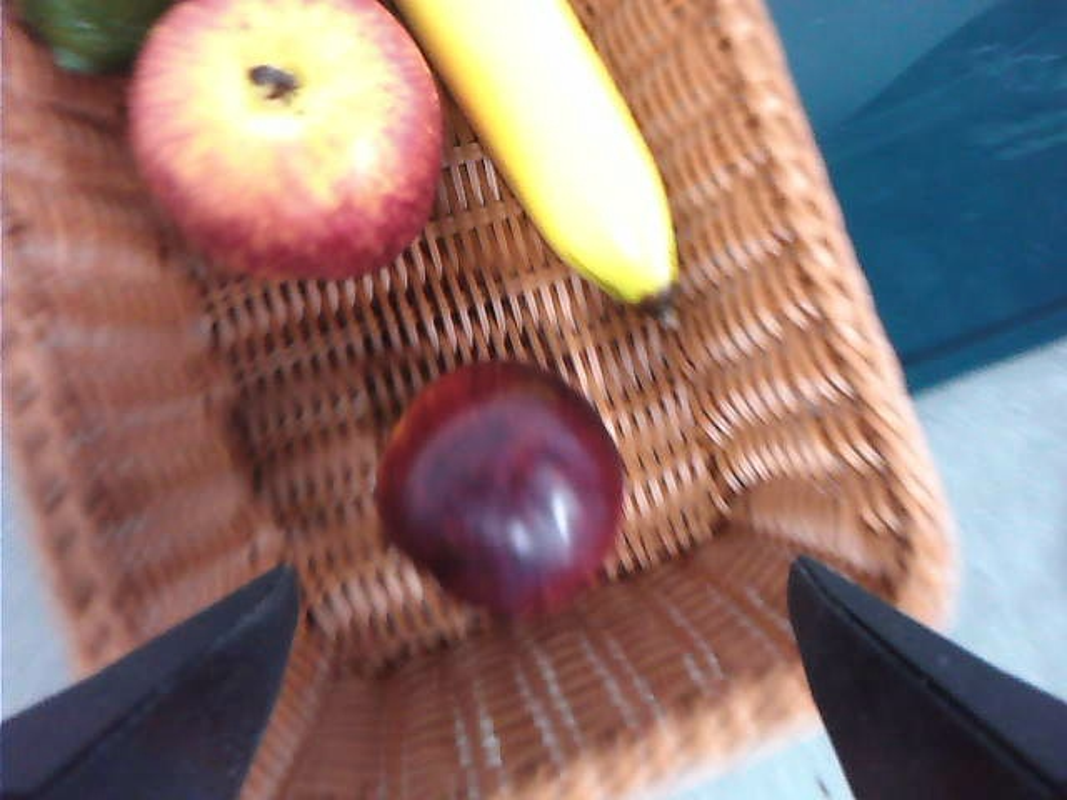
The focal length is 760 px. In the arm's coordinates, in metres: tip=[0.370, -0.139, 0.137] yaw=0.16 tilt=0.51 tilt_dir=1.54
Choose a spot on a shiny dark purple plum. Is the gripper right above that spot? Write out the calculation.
Shiny dark purple plum: at (497, 492)
Going straight down, the gripper lands at: (530, 563)
Offset right in the picture ≈ -0.008 m
Offset up in the picture ≈ 0.015 m
Picture right, in the arm's axes = (cos(yaw), sin(yaw)) = (cos(0.16), sin(0.16)) = (0.987, 0.159)
Picture up, in the arm's axes = (-sin(yaw), cos(yaw)) = (-0.159, 0.987)
Move = offset right * picture right + offset up * picture up = -0.008 * (0.987, 0.159) + 0.015 * (-0.159, 0.987) = (-0.010, 0.014) m
Target = tip + move = (0.370, -0.139) + (-0.010, 0.014) = (0.360, -0.125) m
Length of the move = sqrt((-0.010)^2 + 0.014^2) = 0.017 m
Lined up (within 0.02 m)? 0.017 < 0.02, so yes
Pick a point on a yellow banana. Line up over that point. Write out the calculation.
Yellow banana: at (520, 65)
Going straight down, the gripper lands at: (530, 563)
Offset right in the picture ≈ 0.000 m
Offset up in the picture ≈ 0.124 m
Picture right, in the arm's axes = (cos(yaw), sin(yaw)) = (cos(0.16), sin(0.16)) = (0.987, 0.159)
Picture up, in the arm's axes = (-sin(yaw), cos(yaw)) = (-0.159, 0.987)
Move = offset right * picture right + offset up * picture up = 0.000 * (0.987, 0.159) + 0.124 * (-0.159, 0.987) = (-0.020, 0.122) m
Target = tip + move = (0.370, -0.139) + (-0.020, 0.122) = (0.350, -0.017) m
Length of the move = sqrt((-0.020)^2 + 0.122^2) = 0.124 m
Lined up to begin with (within 0.02 m)? 0.124 >= 0.02, so no
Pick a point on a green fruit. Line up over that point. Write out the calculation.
Green fruit: at (94, 34)
Going straight down, the gripper lands at: (530, 563)
Offset right in the picture ≈ -0.105 m
Offset up in the picture ≈ 0.128 m
Picture right, in the arm's axes = (cos(yaw), sin(yaw)) = (cos(0.16), sin(0.16)) = (0.987, 0.159)
Picture up, in the arm's axes = (-sin(yaw), cos(yaw)) = (-0.159, 0.987)
Move = offset right * picture right + offset up * picture up = -0.105 * (0.987, 0.159) + 0.128 * (-0.159, 0.987) = (-0.124, 0.110) m
Target = tip + move = (0.370, -0.139) + (-0.124, 0.110) = (0.246, -0.029) m
Length of the move = sqrt((-0.124)^2 + 0.110^2) = 0.166 m
Lined up to begin with (within 0.02 m)? 0.166 >= 0.02, so no
